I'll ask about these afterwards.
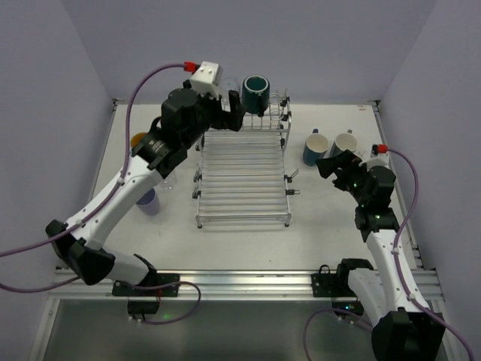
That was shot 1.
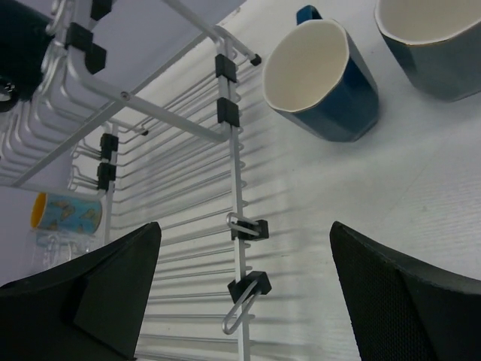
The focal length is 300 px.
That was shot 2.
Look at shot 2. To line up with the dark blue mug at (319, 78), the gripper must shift right.
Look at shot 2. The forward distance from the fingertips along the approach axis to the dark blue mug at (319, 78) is 0.132 m.
